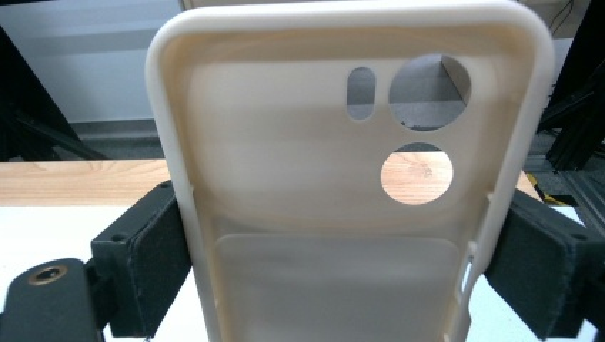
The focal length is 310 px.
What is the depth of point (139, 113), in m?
1.527
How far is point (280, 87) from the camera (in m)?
0.065
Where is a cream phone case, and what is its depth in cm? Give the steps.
Pixel: (343, 187)
Edges: (170, 171), (520, 171)
Size in the image = 520 − 170 = 350 px
Physical size ≈ 7.7 cm
Distance from the camera = focal length × physical size / size in the image = 310 × 7.7 / 350 = 6.8 cm
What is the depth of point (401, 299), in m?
0.089
